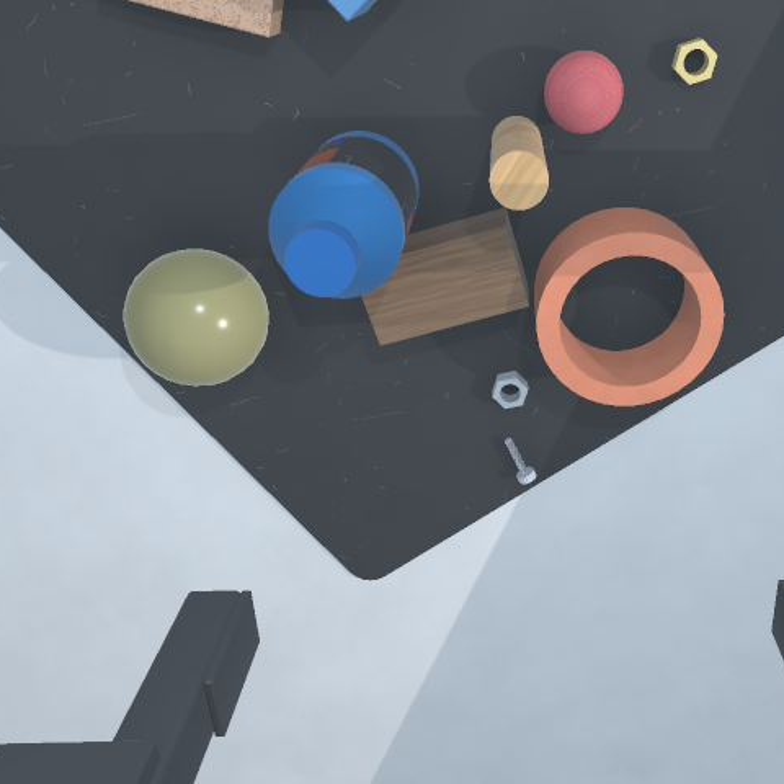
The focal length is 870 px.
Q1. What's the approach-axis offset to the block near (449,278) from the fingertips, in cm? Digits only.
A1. 34.5

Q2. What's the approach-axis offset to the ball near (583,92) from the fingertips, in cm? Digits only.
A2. 33.9

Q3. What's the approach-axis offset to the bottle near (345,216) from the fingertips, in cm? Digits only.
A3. 27.1

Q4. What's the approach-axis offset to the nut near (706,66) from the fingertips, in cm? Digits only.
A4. 37.1

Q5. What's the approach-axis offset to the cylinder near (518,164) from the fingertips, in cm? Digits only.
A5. 29.1

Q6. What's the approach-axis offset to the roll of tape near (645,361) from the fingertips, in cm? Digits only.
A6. 36.1

